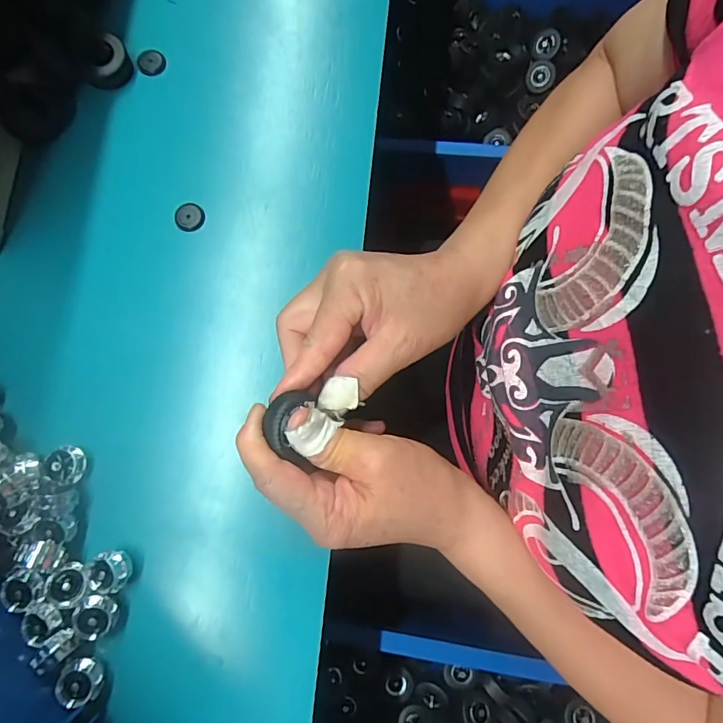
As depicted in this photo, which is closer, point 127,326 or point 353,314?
point 353,314

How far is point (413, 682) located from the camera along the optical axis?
0.471m

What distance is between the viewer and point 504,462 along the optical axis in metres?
0.272

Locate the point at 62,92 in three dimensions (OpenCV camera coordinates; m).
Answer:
(-0.234, -0.211, 0.355)

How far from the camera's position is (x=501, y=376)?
26.2 centimetres

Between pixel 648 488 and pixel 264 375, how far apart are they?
22.7 cm

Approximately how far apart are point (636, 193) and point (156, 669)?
14.42 inches

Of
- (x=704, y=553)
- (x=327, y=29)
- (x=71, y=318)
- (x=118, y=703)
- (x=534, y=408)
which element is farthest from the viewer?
(x=327, y=29)

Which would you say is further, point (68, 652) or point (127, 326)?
point (127, 326)

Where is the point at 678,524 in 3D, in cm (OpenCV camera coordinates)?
(11.6, 5.9, 16.6)

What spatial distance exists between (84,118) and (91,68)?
0.125 feet

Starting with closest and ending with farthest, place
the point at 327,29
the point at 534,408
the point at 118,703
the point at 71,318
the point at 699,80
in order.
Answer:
the point at 699,80, the point at 534,408, the point at 118,703, the point at 71,318, the point at 327,29

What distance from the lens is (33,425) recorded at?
1.007 feet

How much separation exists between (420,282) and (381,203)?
0.474m

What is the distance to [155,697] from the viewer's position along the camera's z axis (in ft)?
0.916

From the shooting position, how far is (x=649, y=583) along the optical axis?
177 mm

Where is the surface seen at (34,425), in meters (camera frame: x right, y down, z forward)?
(-0.221, 0.043, 0.307)

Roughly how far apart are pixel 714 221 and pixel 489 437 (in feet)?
0.578

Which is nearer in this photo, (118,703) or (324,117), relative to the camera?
(118,703)

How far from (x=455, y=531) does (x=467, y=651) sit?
23.3 cm

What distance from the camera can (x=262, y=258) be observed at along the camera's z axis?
32.8cm

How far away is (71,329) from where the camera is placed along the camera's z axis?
327mm

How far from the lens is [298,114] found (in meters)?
0.353
